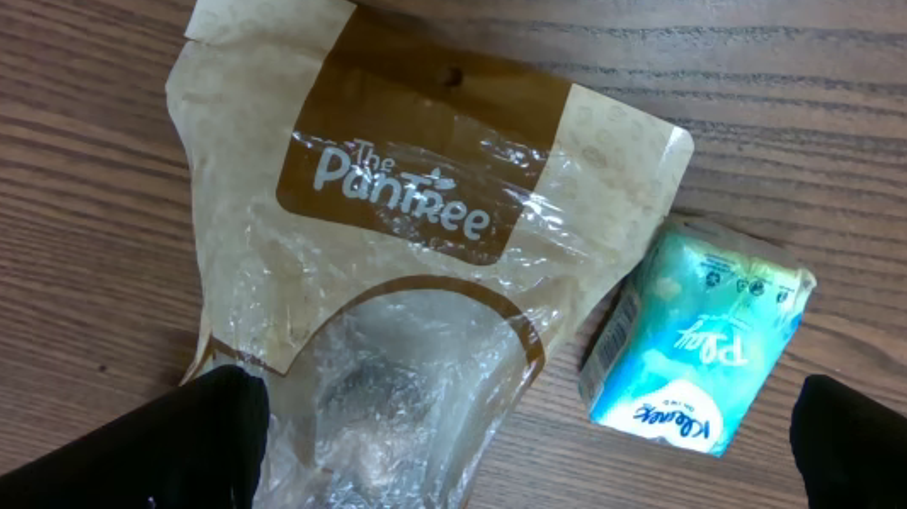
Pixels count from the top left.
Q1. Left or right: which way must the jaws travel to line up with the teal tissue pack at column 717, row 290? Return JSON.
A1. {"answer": "right"}

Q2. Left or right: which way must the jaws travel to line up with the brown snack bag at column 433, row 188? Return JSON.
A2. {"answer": "left"}

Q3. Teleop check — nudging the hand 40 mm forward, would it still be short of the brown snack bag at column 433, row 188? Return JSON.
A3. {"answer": true}

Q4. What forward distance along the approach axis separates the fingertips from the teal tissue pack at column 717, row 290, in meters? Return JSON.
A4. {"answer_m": 0.071}

